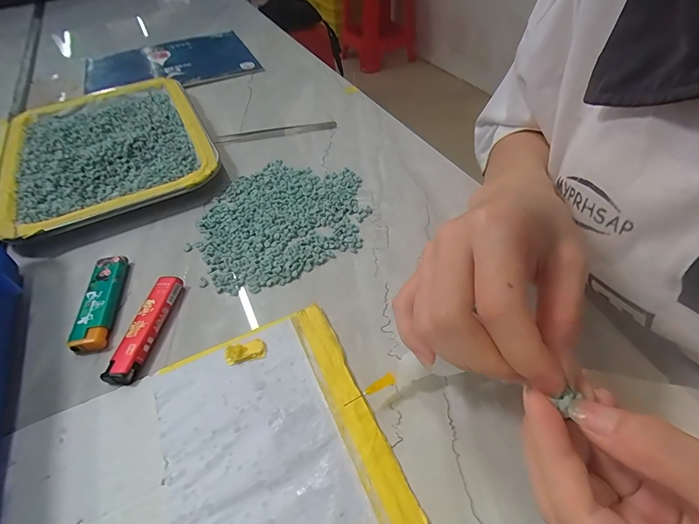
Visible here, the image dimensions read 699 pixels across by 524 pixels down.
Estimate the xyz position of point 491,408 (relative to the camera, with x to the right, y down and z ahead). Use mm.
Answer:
(78, 81, 209)

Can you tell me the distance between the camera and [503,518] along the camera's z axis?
17.6 centimetres

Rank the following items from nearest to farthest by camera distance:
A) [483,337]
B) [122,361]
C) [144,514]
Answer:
[483,337], [144,514], [122,361]

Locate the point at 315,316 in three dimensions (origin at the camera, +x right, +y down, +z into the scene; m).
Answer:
(-0.023, 0.036, 0.253)

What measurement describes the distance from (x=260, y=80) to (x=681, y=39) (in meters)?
0.498

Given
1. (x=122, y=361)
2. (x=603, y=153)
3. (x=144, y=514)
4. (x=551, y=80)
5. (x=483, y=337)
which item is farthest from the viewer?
(x=551, y=80)

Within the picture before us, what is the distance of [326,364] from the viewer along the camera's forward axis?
0.228 m

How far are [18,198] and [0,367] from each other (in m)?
0.185

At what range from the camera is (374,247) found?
0.985 ft

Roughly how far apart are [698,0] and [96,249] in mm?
407

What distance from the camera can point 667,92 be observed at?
6.56 inches

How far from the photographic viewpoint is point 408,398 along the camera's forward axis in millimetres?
217

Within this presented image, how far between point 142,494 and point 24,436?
0.086 meters

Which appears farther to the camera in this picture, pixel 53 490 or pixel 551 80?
pixel 551 80

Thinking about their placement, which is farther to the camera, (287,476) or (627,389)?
(627,389)

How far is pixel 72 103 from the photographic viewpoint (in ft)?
1.602

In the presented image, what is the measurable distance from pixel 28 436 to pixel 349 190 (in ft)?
0.913

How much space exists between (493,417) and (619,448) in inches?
3.06

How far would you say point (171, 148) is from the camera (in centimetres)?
39.6

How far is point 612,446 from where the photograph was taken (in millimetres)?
133

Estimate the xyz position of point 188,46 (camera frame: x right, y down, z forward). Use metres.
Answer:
(-0.288, -0.387, 0.680)

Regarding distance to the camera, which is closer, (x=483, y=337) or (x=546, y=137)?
(x=483, y=337)

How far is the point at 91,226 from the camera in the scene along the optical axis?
318 mm
